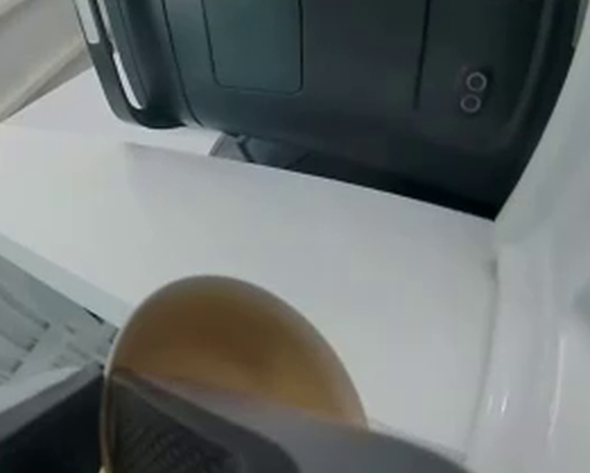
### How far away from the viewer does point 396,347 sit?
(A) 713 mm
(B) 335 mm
B

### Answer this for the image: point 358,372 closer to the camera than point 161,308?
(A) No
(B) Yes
A

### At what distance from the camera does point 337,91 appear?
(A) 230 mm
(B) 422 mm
B

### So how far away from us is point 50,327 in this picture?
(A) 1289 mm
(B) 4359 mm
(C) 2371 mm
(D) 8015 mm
C

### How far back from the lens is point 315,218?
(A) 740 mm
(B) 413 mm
B

